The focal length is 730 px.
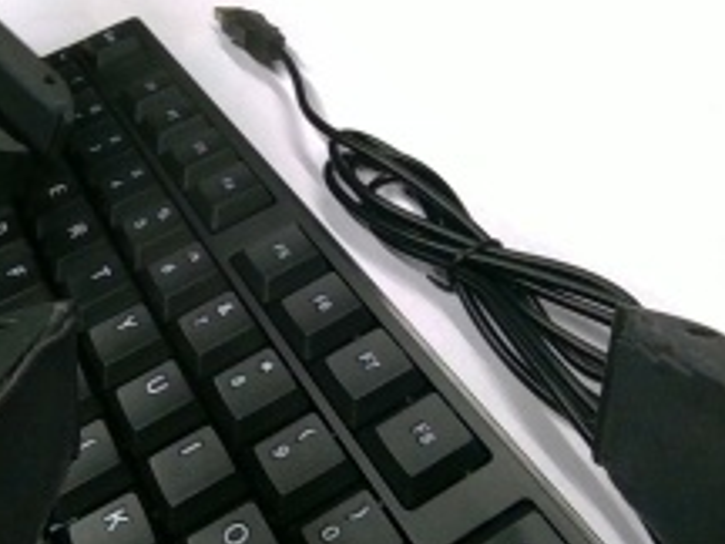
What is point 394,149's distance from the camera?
224 mm

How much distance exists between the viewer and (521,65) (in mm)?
251

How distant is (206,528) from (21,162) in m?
0.094

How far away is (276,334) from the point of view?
0.529ft

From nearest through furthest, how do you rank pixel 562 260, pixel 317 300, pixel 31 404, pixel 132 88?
1. pixel 31 404
2. pixel 317 300
3. pixel 562 260
4. pixel 132 88

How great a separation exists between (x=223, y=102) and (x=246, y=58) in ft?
0.084

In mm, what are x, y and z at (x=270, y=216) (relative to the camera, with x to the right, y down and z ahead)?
(-24, -14, 186)

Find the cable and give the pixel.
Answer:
(461, 253)

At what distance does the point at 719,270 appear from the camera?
0.191 metres

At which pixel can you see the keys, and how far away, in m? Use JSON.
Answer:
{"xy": [226, 340], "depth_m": 0.157}

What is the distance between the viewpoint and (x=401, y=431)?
14.0cm

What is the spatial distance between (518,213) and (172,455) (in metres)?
0.116

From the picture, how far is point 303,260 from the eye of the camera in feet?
0.558

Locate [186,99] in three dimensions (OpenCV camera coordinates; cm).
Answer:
(-5.4, -5.3, 21.8)

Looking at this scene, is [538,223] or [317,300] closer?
[317,300]

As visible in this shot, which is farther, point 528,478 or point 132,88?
point 132,88

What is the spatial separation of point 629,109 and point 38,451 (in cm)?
20.7

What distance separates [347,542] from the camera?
12.7 cm

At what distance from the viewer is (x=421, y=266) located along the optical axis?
195 millimetres
